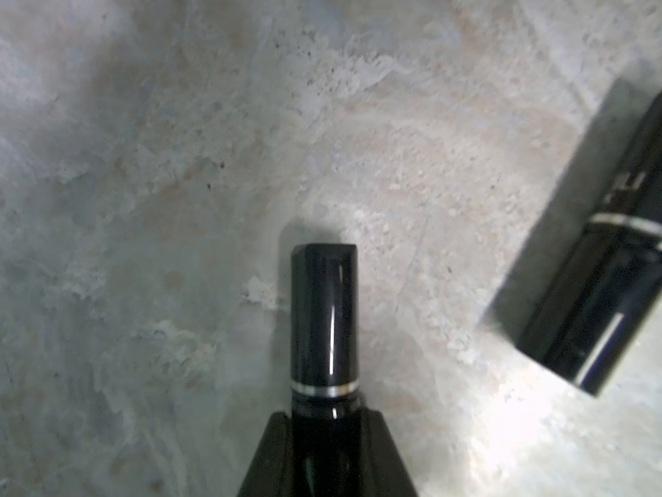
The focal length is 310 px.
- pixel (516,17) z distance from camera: 9.7cm
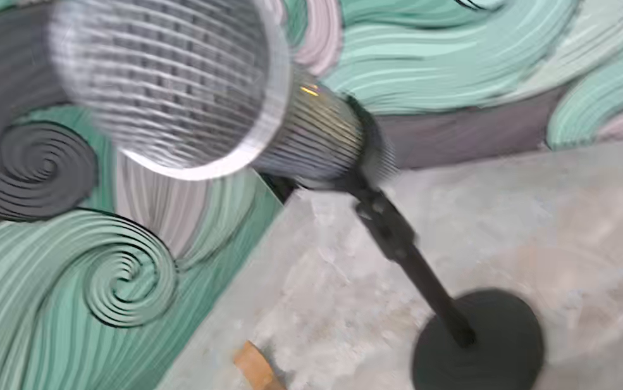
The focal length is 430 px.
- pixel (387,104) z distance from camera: 50.9cm
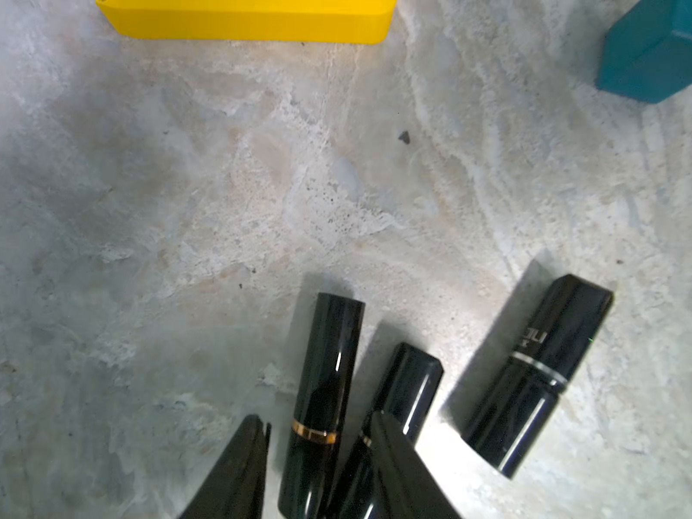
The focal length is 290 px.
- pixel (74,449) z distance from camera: 11.3cm
